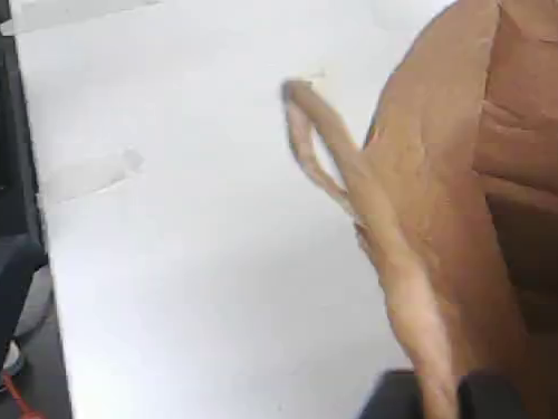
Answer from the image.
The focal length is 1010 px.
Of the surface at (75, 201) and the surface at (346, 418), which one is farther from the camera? The surface at (75, 201).
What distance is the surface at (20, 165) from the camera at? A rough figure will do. 506 mm.
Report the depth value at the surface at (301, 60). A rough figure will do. 550 mm.
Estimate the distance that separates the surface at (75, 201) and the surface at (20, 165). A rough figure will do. 30 mm.
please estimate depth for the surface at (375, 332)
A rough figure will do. 467 mm.
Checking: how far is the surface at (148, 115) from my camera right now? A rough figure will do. 541 mm.
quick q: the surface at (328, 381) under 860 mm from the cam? Yes.
